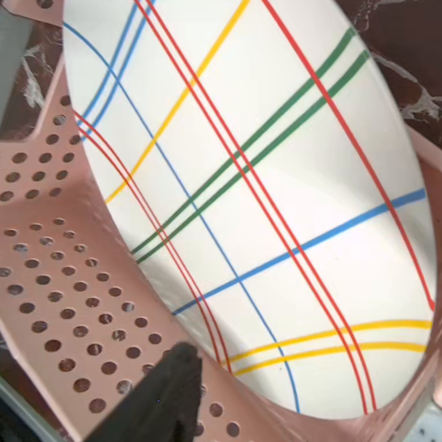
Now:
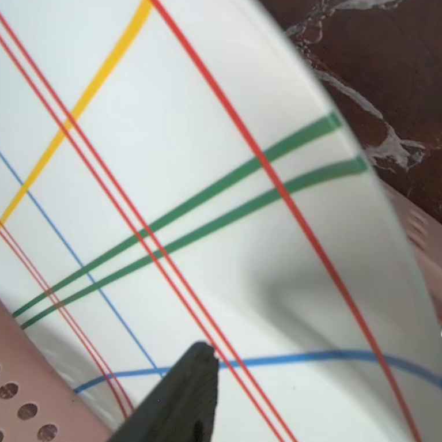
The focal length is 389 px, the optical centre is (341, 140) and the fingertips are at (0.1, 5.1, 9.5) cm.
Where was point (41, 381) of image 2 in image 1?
[150, 305]
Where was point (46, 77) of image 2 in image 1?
[182, 50]
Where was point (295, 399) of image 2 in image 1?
[338, 268]
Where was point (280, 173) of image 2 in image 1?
[325, 83]
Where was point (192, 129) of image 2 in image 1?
[273, 67]
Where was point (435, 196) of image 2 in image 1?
out of view
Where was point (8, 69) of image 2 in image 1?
[156, 50]
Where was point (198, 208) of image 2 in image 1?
[275, 124]
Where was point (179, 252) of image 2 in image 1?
[260, 164]
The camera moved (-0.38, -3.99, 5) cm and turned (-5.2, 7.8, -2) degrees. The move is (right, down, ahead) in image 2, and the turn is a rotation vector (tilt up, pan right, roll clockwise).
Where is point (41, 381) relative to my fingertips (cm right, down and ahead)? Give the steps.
In image 1: (150, 305)
Lens distortion: small
Without the rotation = (150, 305) rotated by (5.2, -7.8, 2) degrees = (82, 268)
Shift in y = 268 - 381 = -113 px
Pixels from centre = 268 - 140 = 128 px
Depth = (focal length * move down - pixels from centre * move ahead) / shift = (389 * (-3.99) - 128 * 5) / (-113) = (-1552.11 - 640) / (-113) = -2192.11 / (-113) = 19.4 cm
Right of the camera ≈ -15.0 cm
Down from the camera ≈ 11.3 cm
Offset = (right, down, depth) - fingertips = (-15.0, 11.3, 19.4) - (0.1, 5.1, 9.5) = (-15.1, 6.2, 9.9) cm
Between the fingers? no
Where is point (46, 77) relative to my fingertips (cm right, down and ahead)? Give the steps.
In image 1: (182, 50)
Lens distortion: small
Without the rotation = (182, 50) rotated by (5.2, -7.8, 2) degrees = (115, -3)
Shift in y = -3 - 77 = -80 px
Pixels from centre = -3 - 140 = -143 px
Depth = (focal length * move down - pixels from centre * move ahead) / shift = (389 * (-3.99) - (-143) * 5) / (-80) = (-1552.11 - (-715)) / (-80) = -837.11 / (-80) = 10.5 cm
Right of the camera = (x - centre x) * depth / focal length = (46 - 341) * 10.5 / 389 = -8.0 cm
Down from the camera = (y - centre y) * depth / focal length = (77 - 140) * 10.5 / 389 = -1.7 cm
Offset = (right, down, depth) - fingertips = (-8.0, -1.7, 10.5) - (0.1, 5.1, 9.5) = (-8.1, -6.8, 1.0) cm
Between the fingers? no
